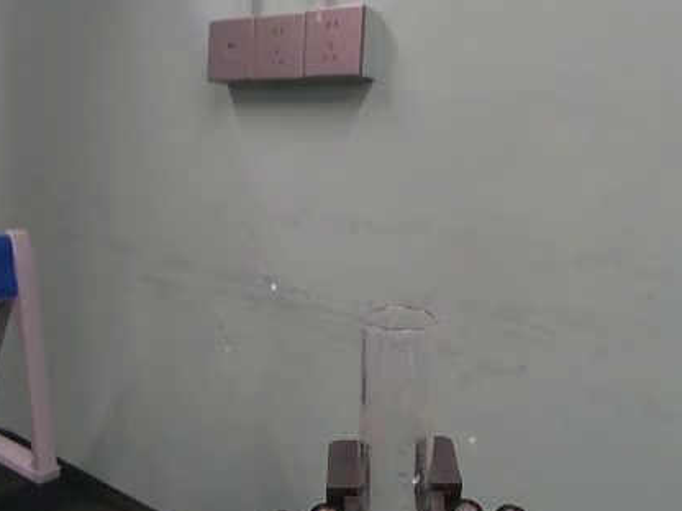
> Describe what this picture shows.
A robot gripper with dark fingers holds a clear, open-topped cylinder in front of a pale grey-green wall with pinkish outlet panels mounted on it.
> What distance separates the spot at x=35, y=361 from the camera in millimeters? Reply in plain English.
The range from the camera to the spot at x=35, y=361 is 738 mm.
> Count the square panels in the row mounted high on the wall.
There are three square panels.
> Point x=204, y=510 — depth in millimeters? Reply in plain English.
Looking through the camera, point x=204, y=510 is about 1072 mm away.
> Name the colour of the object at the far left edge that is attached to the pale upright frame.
Blue
